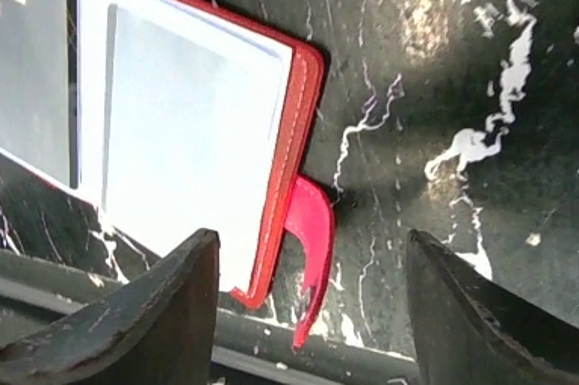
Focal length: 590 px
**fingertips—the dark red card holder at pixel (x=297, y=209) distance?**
Something like 4.0cm.

